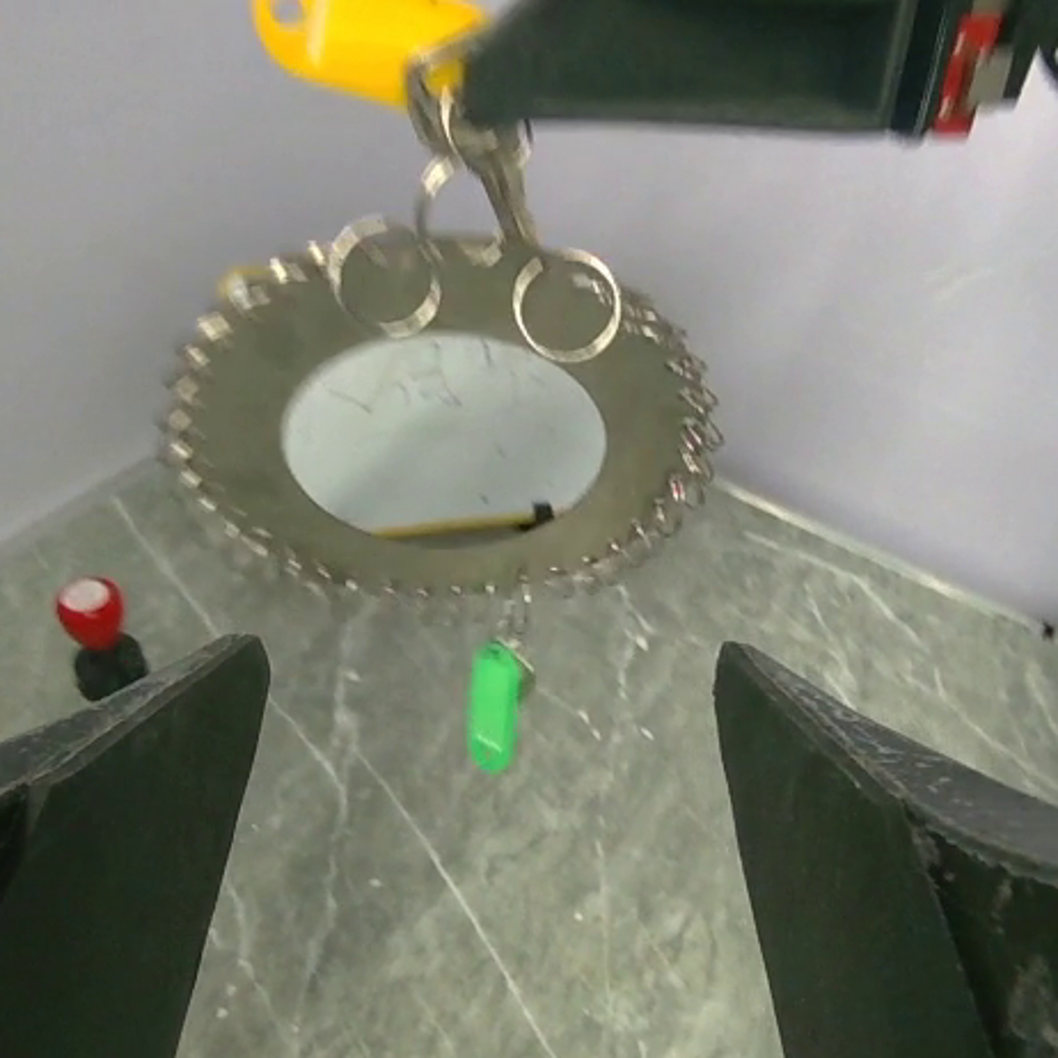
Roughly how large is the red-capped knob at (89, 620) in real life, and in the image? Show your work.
True size: about 4.0 cm
Edge pixels: (89, 578), (89, 649)
Apparent size = 649 - 578 = 71 px
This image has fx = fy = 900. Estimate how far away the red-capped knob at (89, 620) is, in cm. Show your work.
Depth = focal length * true size / apparent size = 900 * 4.0 / 71 = 50.7 cm
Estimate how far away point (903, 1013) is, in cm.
7.5
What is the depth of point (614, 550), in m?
0.215
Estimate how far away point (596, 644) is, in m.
0.612
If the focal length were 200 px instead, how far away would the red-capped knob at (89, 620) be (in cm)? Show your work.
Depth = focal length * true size / apparent size = 200 * 4.0 / 71 = 11.3 cm
